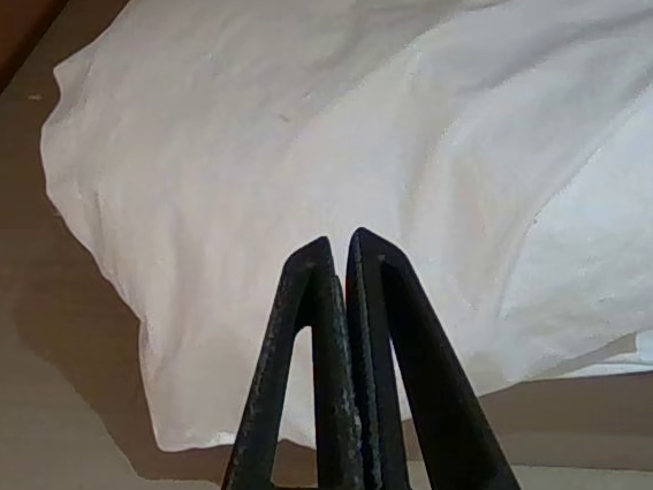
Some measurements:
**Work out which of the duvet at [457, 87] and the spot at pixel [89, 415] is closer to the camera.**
duvet at [457, 87]

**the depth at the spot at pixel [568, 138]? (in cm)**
60.3

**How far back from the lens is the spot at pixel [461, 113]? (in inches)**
24.4

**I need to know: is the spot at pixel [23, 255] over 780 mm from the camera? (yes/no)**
Yes

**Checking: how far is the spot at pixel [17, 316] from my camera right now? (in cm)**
122.9

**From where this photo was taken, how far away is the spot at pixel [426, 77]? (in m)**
0.633

